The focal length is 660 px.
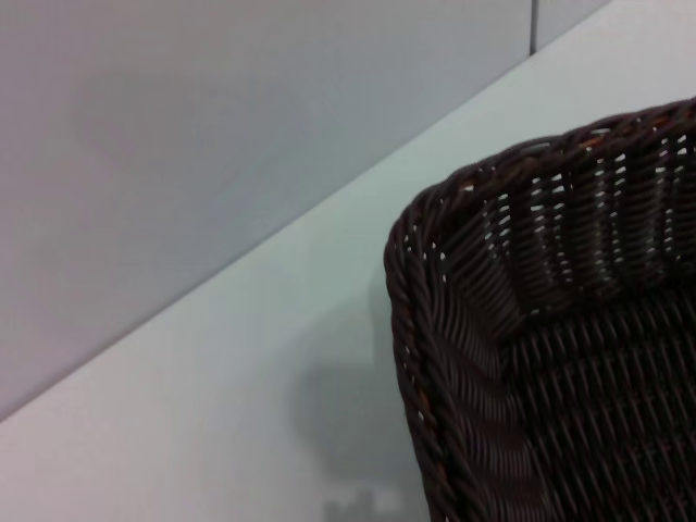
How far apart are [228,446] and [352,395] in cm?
8.2

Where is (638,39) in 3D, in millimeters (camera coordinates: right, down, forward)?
(217, -164, 487)

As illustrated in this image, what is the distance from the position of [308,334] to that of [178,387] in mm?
91

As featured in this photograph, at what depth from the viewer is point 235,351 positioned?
44.0 cm

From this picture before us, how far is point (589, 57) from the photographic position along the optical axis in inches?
19.32

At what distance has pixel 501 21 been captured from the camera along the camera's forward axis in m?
0.443

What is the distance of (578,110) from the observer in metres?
0.471

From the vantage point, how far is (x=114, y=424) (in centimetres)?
43.1

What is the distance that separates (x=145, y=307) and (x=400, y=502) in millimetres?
206

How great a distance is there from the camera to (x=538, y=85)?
48.9cm

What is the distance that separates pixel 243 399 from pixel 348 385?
6.8cm

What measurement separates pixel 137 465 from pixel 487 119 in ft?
1.103

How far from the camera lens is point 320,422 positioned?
1.340 ft

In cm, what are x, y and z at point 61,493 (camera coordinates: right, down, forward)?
(-17.3, 14.3, 41.6)

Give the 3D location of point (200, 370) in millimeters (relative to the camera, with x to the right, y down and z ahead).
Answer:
(-93, 70, 439)

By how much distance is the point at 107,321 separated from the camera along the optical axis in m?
0.428

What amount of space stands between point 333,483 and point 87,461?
15.8cm

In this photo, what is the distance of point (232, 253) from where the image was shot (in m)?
0.459
